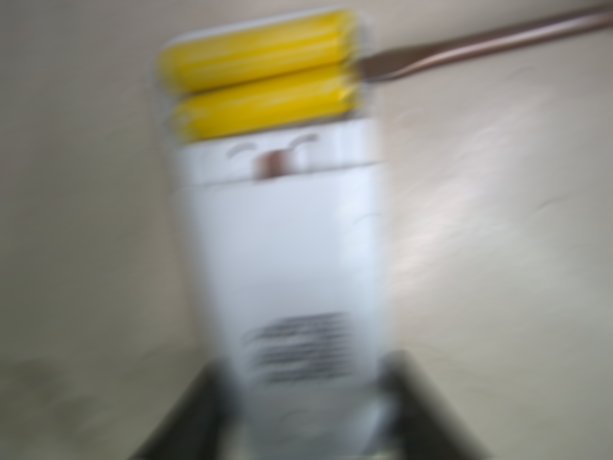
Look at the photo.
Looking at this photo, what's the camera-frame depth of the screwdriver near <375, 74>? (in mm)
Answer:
62
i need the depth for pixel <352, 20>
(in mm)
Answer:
59
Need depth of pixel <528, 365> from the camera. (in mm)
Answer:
90
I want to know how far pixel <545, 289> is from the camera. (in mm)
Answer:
82
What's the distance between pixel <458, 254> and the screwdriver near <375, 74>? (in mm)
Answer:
54
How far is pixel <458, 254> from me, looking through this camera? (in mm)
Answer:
78
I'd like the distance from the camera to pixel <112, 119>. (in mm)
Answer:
68
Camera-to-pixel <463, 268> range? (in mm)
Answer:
80
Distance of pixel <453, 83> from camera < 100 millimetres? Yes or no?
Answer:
yes
